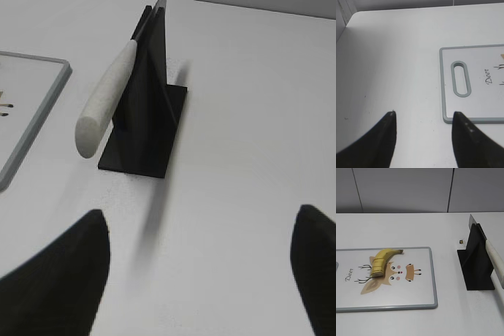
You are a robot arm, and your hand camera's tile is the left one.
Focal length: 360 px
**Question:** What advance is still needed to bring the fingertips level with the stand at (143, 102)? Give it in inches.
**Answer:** about 10.8in

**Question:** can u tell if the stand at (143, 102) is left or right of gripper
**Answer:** left

